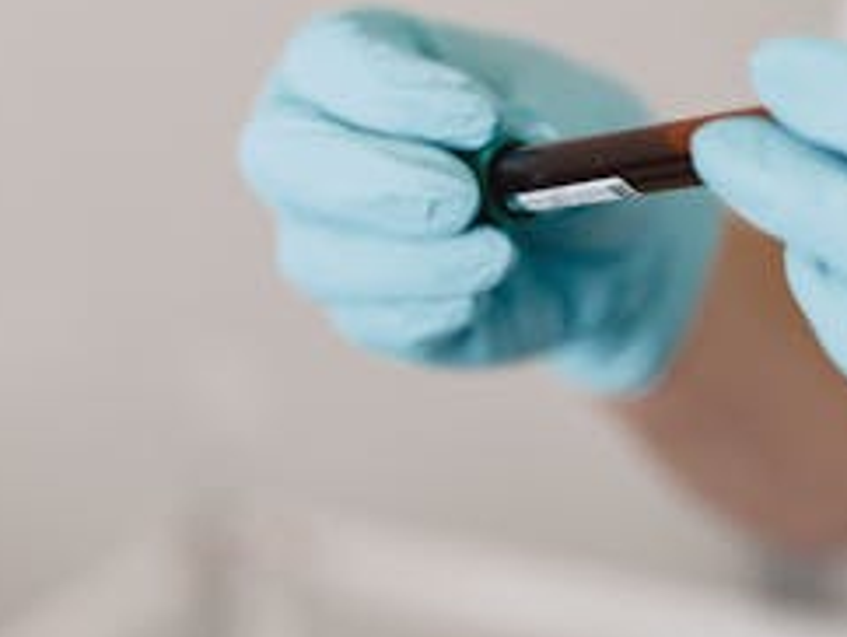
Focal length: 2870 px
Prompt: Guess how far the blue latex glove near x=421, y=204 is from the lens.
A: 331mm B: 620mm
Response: B: 620mm

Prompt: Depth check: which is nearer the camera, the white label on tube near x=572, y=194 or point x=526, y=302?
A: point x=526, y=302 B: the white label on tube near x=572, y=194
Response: B: the white label on tube near x=572, y=194

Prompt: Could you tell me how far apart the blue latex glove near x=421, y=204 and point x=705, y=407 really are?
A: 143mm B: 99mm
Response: A: 143mm

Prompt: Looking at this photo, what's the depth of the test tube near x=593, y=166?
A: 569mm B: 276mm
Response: A: 569mm

